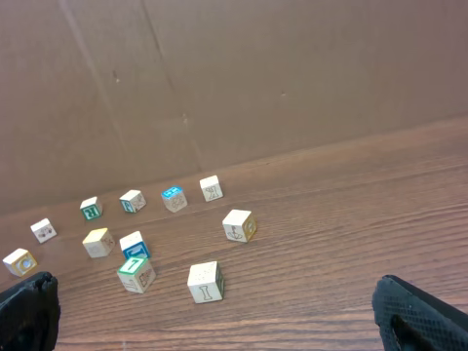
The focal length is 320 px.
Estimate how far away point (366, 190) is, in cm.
43.5
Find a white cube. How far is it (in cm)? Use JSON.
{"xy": [205, 281], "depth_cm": 32.6}
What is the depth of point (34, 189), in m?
0.76
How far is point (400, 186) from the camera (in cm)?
42.0
